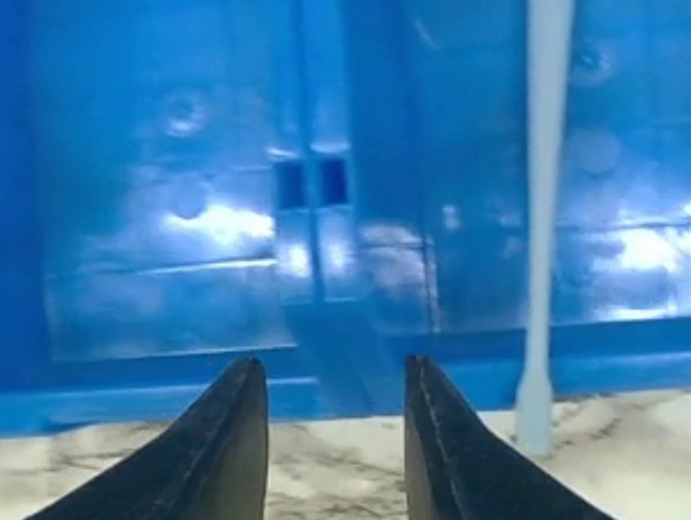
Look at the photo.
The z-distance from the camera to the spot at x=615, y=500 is 32 centimeters.
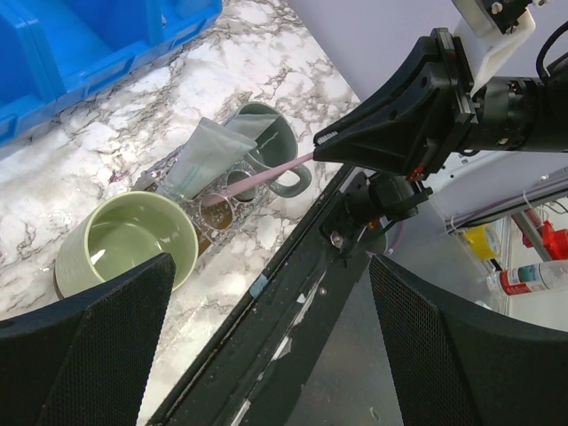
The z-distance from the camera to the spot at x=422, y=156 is 28 centimeters.
